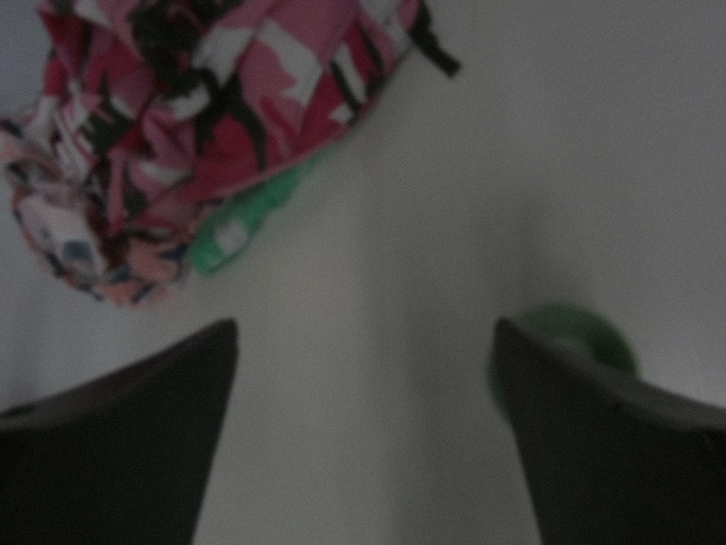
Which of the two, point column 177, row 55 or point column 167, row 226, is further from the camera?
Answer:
point column 167, row 226
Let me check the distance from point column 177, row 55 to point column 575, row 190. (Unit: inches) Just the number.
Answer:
14.5
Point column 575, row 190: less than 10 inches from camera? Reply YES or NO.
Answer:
NO.
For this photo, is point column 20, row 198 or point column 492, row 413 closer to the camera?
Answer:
point column 492, row 413
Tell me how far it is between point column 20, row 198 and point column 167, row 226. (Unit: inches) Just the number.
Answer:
6.6
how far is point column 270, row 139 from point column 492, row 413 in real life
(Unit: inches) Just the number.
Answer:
12.3
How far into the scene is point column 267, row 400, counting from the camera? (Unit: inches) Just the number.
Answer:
17.2
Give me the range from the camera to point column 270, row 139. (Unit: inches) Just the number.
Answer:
16.6
